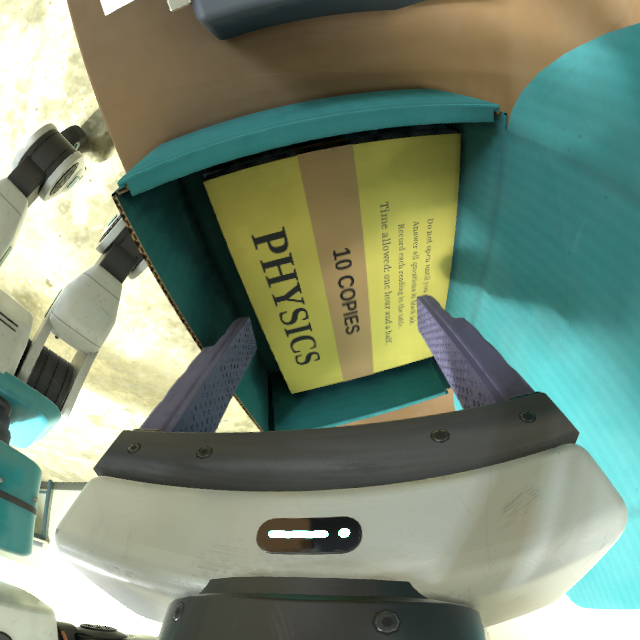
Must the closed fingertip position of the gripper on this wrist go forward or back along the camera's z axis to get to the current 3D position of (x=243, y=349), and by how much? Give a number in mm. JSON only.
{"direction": "back", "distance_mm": 19}

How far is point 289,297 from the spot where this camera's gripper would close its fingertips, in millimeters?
35

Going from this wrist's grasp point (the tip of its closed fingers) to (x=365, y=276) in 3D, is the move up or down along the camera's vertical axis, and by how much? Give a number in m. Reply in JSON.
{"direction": "up", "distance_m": 0.032}

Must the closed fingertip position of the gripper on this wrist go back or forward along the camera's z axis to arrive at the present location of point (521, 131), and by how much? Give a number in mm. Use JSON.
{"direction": "back", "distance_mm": 101}

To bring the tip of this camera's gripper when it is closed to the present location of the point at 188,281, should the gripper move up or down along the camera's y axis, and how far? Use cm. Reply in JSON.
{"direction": "up", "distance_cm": 2.5}

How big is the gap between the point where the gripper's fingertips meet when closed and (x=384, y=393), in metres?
0.121

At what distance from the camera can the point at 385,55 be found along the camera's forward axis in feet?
0.476

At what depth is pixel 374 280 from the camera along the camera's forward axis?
8.55 inches

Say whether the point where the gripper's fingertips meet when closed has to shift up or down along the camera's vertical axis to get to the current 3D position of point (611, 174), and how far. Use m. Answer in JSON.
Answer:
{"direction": "up", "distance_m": 0.055}

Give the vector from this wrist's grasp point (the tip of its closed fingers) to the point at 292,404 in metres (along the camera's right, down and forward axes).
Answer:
(-0.036, 0.081, 0.093)

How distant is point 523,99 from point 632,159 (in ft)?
0.193

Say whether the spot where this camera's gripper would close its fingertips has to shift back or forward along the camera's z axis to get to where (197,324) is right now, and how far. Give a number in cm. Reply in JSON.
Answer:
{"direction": "back", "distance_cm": 2.6}

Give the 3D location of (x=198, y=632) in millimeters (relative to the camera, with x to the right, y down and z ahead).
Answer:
(-17, 43, 26)

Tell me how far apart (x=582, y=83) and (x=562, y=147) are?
0.100 ft

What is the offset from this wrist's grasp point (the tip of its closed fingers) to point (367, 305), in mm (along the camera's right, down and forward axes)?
(26, -13, 25)

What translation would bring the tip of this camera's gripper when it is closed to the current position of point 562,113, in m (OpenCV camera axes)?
(0.088, -0.085, -0.127)

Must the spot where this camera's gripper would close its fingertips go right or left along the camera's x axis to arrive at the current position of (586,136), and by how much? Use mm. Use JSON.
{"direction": "right", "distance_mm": 92}

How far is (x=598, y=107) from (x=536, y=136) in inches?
1.48

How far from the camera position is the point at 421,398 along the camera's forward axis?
28.3cm

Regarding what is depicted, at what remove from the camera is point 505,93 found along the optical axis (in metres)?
0.165
